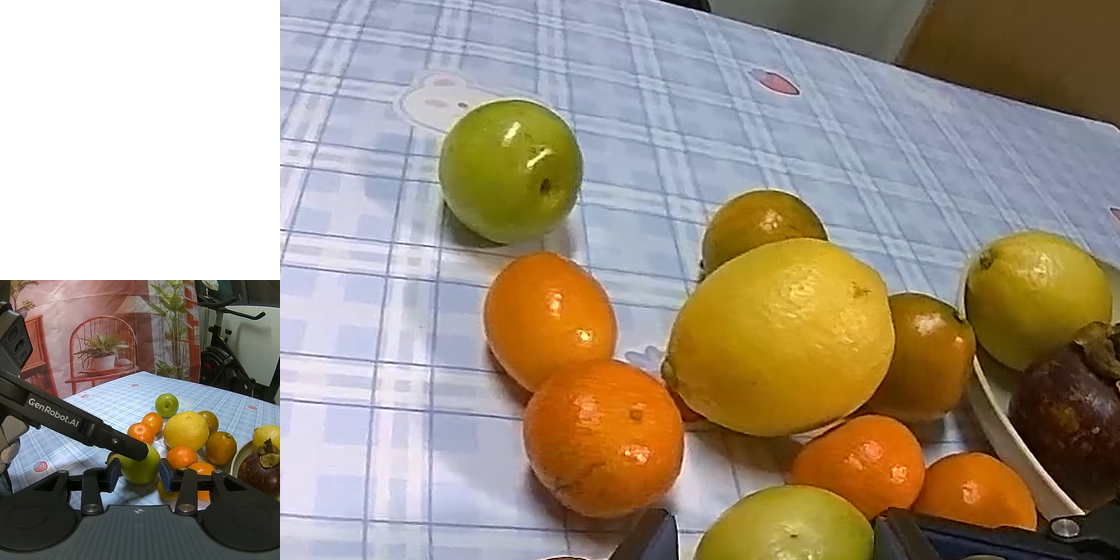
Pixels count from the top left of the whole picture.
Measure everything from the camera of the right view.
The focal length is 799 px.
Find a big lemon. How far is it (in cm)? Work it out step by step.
Location: (781, 336)
Opposite edges: (671, 365), (892, 313)
Span in the image = sqrt((892 - 671)^2 + (365 - 313)^2) = 227 px
Actual span ≈ 6.3 cm
Distance = focal length * actual span / span in the image = 799 * 6.3 / 227 = 22.2 cm
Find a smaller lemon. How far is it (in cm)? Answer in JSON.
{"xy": [1035, 299], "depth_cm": 28.2}
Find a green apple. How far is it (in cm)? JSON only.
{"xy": [510, 169], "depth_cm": 22.9}
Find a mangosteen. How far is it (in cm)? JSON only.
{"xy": [1093, 421], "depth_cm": 24.2}
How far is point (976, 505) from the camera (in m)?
0.212
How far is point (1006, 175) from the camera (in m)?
0.481
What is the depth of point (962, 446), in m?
0.278
